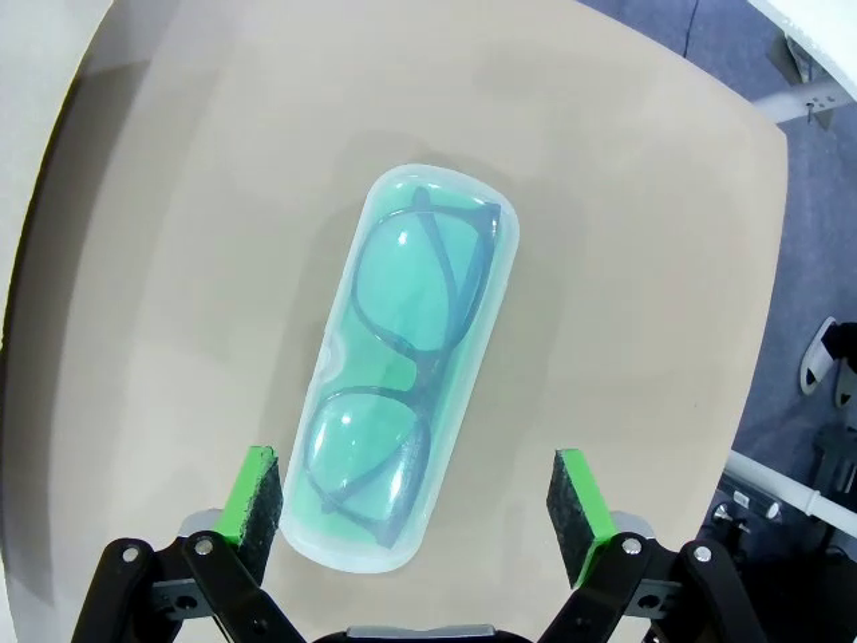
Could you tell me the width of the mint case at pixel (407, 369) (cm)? Somewhere near 6.6 cm.
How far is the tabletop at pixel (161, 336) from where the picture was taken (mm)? It's about 184 mm away.
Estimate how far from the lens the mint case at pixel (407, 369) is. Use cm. That's 18.3 cm.
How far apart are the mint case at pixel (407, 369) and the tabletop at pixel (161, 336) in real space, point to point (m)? I get 0.106 m.
